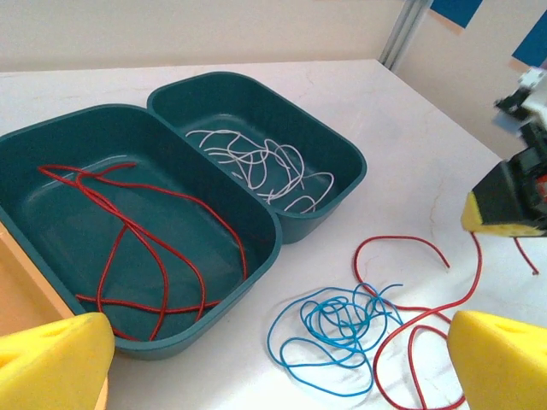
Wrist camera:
If a pan meant to centre the shallow orange plastic tray at <31, 303> went the right way but far too far, which edge of the view would the shallow orange plastic tray at <31, 303> drift toward, right or left?
=> right
Want the shallow orange plastic tray at <31, 303> farther from the image centre? Push it from which side, right or left?
=> right
After a horizontal flip (left swapped with right), which half of the image would the part of the dark teal oblong plastic tray at <67, 235> be in, right or left?
=> right
